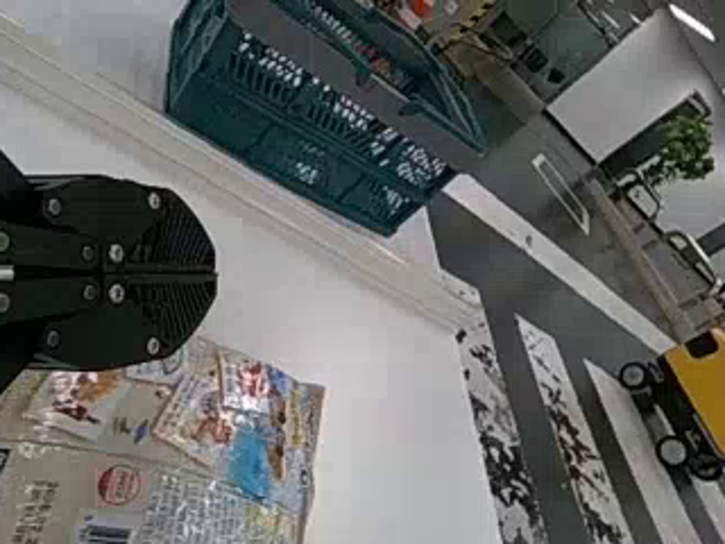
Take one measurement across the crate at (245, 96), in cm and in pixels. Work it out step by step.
Real size ≈ 31.8 cm
Edge pixels: (173, 40), (411, 214)
Size in the image = √((411 − 173)² + (214 − 40)²) = 295 px
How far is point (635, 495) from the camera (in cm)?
249.2
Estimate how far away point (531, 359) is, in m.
2.586
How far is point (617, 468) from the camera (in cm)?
253.0
